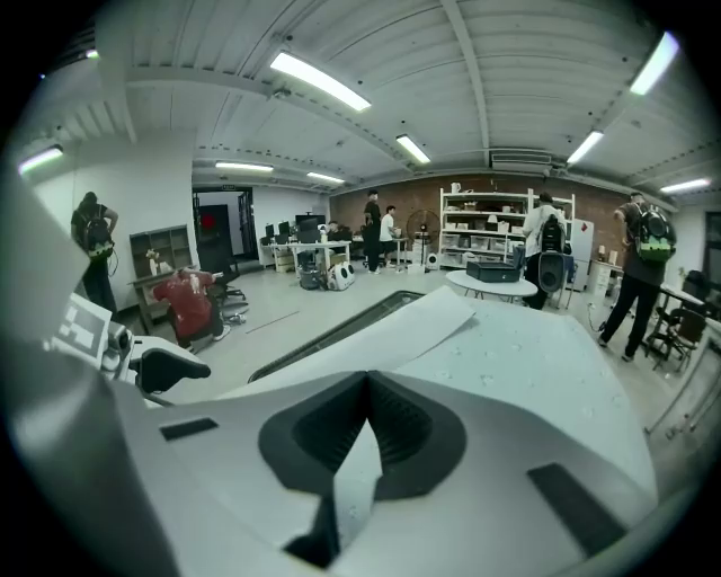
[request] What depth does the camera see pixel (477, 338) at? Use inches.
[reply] 14.3 inches.
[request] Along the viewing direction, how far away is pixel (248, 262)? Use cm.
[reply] 495.0 centimeters.
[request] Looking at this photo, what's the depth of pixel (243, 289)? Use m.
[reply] 2.981 meters.
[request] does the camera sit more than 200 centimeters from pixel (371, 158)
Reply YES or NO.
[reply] YES.
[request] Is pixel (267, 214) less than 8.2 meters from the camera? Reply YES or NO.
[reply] YES.
